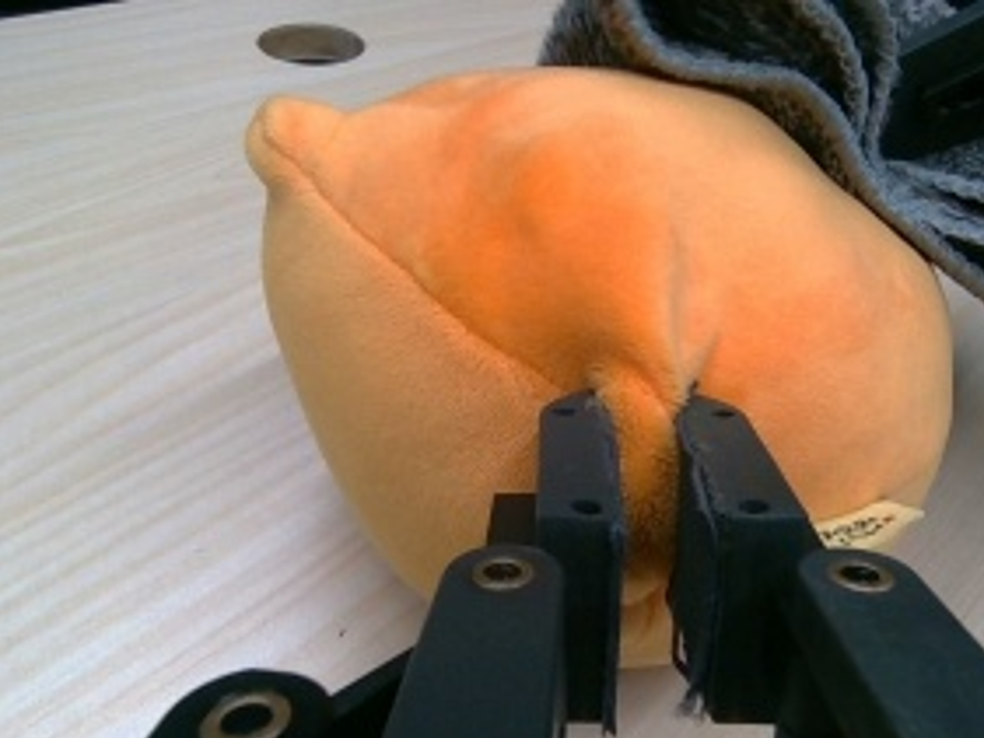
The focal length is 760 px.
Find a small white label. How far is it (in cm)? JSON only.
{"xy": [873, 526], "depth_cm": 11.4}
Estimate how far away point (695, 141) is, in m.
0.105
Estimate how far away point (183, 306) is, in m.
0.228
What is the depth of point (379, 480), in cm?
11.8
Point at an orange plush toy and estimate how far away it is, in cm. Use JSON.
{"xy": [558, 232], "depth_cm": 9.6}
